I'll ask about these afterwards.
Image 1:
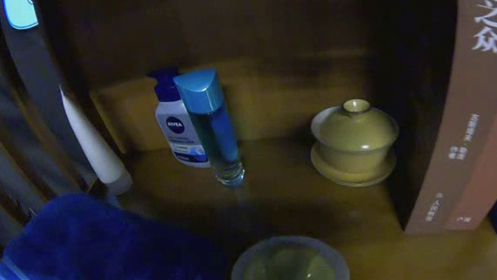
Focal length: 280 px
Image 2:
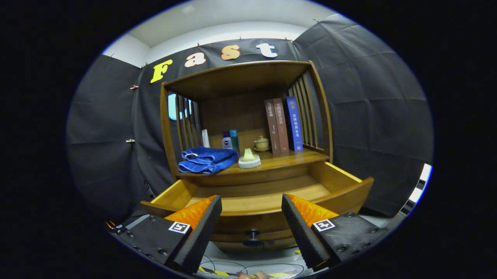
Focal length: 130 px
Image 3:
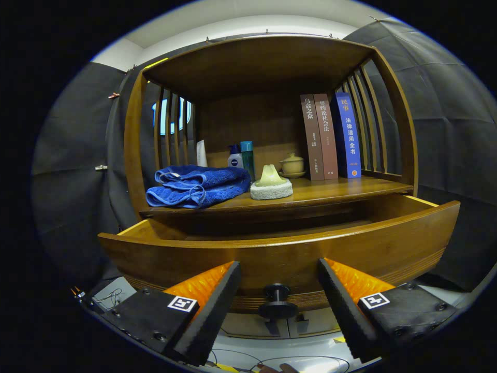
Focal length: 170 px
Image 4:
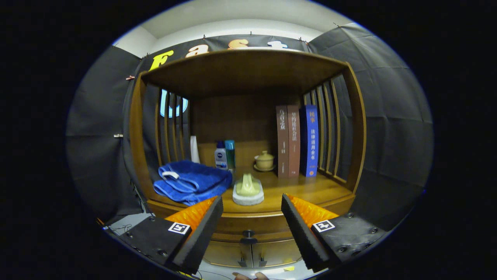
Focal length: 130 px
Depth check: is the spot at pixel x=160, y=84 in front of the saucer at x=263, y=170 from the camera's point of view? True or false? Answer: True
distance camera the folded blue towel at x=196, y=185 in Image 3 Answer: 11.3 inches
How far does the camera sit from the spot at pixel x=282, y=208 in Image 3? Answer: 9.4 inches
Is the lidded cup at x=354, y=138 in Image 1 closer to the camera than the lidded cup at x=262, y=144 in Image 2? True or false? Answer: True
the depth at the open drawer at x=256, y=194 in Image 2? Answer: 15.8 inches
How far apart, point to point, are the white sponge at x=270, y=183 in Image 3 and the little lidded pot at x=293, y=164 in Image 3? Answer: 8.6 inches
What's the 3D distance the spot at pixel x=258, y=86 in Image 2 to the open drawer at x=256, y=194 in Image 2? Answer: 21.1 inches
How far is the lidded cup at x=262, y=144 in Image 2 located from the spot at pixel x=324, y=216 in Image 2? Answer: 20.8 inches
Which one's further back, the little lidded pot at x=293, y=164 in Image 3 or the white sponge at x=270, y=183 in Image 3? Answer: The little lidded pot
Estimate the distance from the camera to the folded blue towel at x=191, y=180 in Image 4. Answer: 10.1 inches
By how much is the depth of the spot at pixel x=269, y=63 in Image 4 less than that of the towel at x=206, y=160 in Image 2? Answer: 6.2 inches
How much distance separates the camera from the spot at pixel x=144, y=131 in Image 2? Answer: 37.2 inches
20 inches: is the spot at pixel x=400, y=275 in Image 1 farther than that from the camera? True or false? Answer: False
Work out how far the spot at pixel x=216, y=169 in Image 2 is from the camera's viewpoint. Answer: 14.2 inches
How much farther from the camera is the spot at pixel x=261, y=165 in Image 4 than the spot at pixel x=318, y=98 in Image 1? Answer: 6.3 inches
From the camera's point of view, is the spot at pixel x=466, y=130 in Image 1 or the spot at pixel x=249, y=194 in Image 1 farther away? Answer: The spot at pixel x=249, y=194 in Image 1
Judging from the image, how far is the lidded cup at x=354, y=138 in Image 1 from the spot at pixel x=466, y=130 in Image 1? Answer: 4.1 inches
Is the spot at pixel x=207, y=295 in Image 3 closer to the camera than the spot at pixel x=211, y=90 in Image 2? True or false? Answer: True
